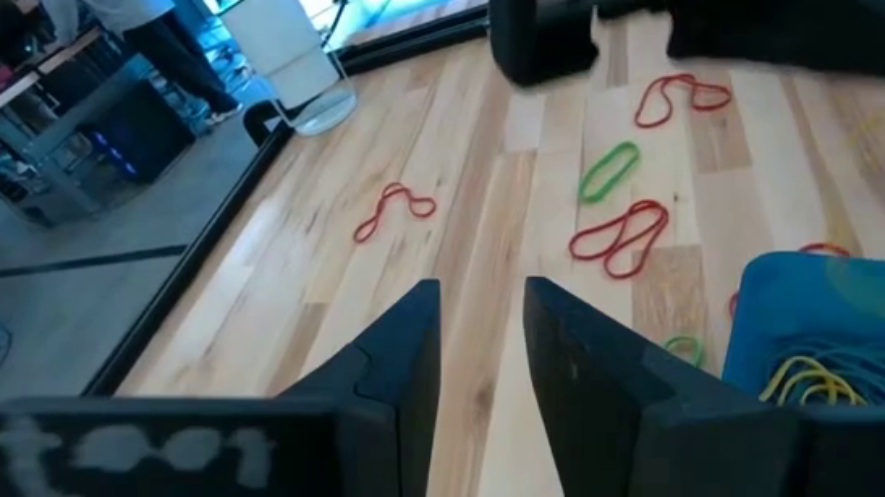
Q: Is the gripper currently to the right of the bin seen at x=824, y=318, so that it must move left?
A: no
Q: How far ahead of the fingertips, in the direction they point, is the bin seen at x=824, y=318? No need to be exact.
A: 5 inches
